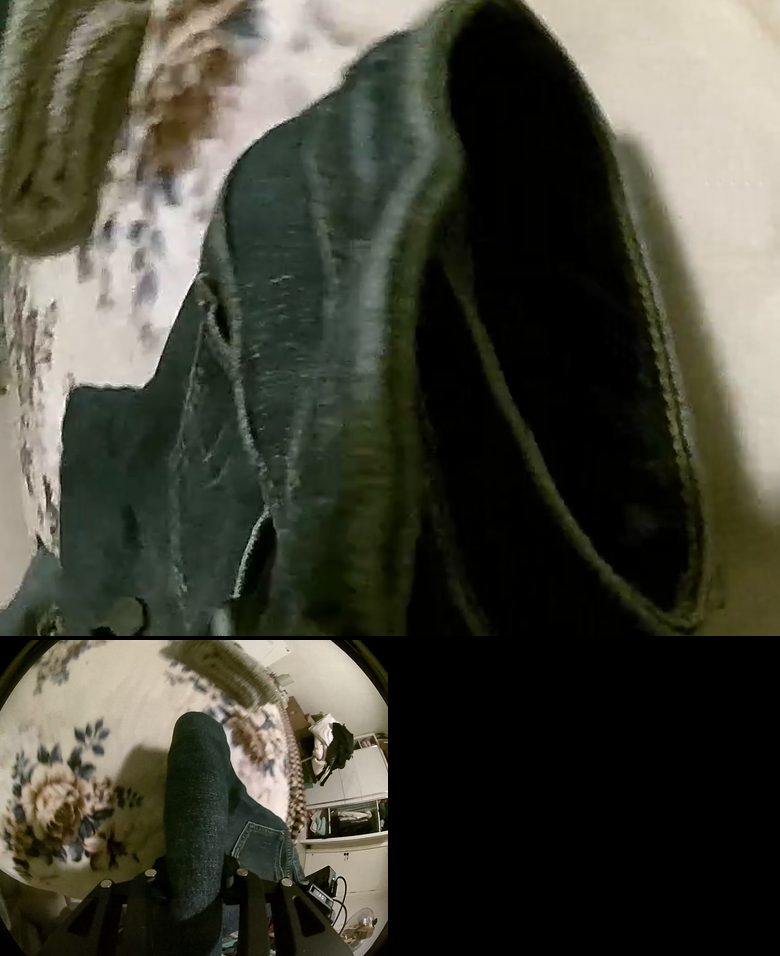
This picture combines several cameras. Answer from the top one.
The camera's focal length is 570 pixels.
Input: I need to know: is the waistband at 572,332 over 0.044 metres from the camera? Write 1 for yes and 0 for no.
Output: 1
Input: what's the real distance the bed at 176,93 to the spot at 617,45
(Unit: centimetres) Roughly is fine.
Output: Roughly 28 centimetres.
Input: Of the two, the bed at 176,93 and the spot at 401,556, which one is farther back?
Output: The bed at 176,93.
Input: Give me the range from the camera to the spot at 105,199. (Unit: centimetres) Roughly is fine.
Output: Roughly 44 centimetres.
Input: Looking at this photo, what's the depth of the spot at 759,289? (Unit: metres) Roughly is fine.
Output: Roughly 0.11 metres.
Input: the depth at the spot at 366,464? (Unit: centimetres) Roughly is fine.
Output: Roughly 6 centimetres.
